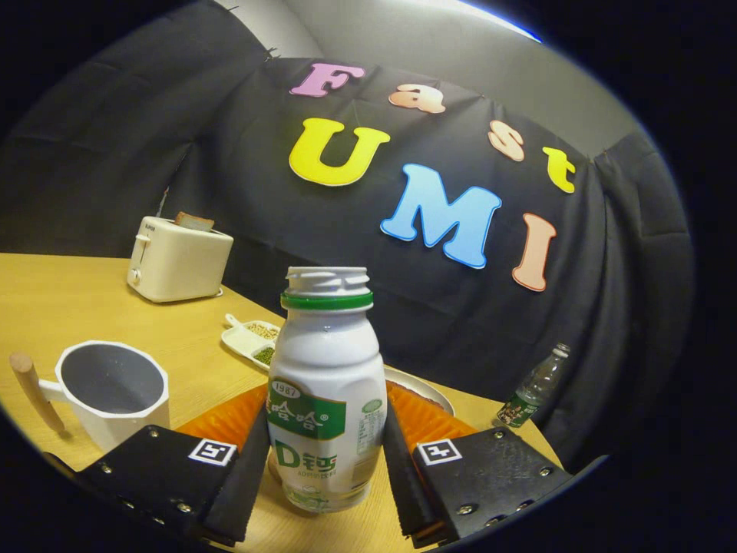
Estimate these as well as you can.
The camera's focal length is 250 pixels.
The yoghurt-drink bottle @ (325, 385) lies at roughly 3.4 inches from the camera.
The z-distance from the camera to point (500, 435) is 2.8 inches.
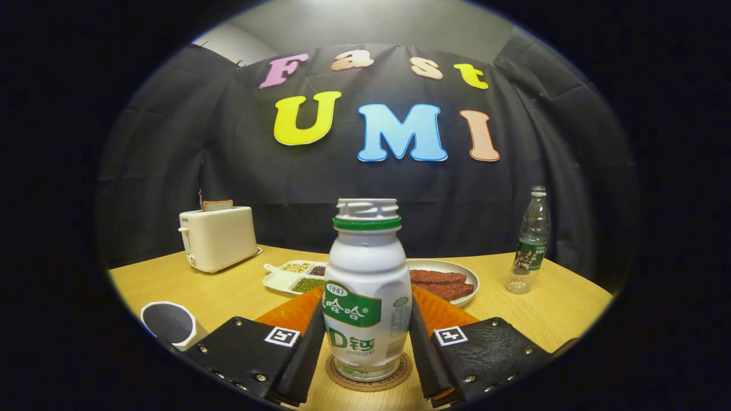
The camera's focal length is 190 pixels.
The bottle @ (366, 297) lies at roughly 3.5 inches from the camera.
The z-distance from the camera to the plate @ (458, 268) is 13.1 inches.
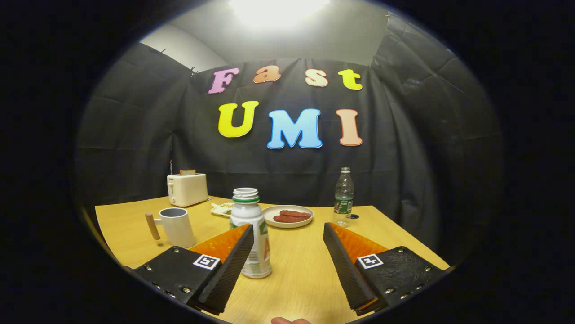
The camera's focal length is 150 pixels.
The white cup @ (177, 226) lies at roughly 9.2 inches from the camera.
The z-distance from the camera to the small dark disc @ (355, 216) is 20.0 inches.
